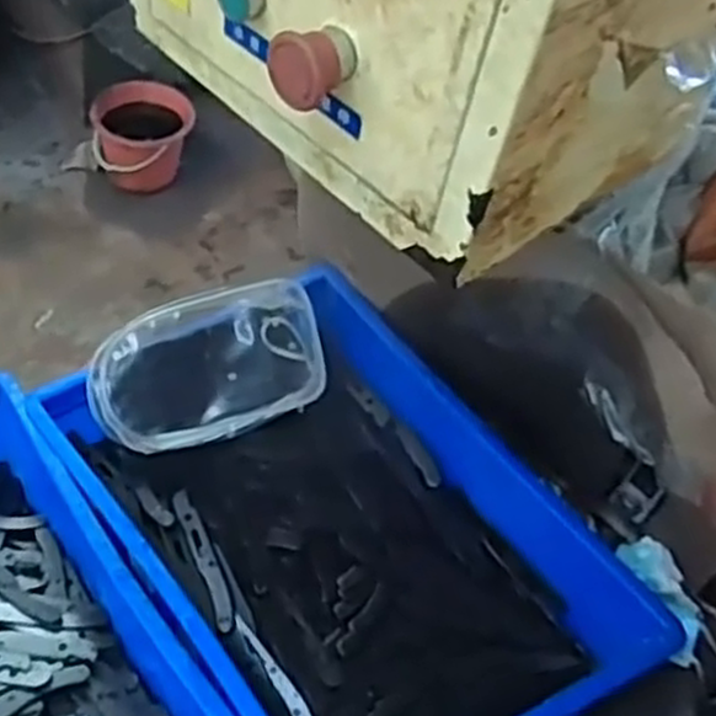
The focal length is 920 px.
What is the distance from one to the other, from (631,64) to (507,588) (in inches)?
17.87

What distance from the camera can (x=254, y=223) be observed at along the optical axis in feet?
5.750

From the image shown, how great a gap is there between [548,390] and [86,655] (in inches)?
15.74

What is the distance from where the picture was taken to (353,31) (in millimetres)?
439

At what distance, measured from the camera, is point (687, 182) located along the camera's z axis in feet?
2.222

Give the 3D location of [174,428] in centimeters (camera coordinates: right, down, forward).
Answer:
(-15.1, 5.8, 73.9)

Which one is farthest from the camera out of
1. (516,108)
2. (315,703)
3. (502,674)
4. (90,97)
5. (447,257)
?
(90,97)

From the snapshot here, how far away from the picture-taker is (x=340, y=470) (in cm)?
78.3

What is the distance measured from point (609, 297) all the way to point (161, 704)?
41.2 cm

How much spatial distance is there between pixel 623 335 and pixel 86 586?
434 millimetres

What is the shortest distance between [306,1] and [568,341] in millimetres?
341

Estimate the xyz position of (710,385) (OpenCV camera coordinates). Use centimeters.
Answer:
(20.9, 1.6, 59.9)

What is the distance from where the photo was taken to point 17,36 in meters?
2.068

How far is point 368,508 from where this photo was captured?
2.514ft

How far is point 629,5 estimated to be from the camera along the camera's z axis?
0.395 m

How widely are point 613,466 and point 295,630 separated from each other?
0.886 ft

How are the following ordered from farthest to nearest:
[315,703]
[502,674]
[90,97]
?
[90,97], [502,674], [315,703]

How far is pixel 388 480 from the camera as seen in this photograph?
787 mm

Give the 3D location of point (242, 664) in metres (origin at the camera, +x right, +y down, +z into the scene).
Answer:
(-0.086, 0.224, 0.677)

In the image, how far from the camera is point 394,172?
0.471m

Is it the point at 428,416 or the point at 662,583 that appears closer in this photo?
the point at 662,583

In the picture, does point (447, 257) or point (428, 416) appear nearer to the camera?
point (447, 257)

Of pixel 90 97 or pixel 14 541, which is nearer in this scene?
pixel 14 541
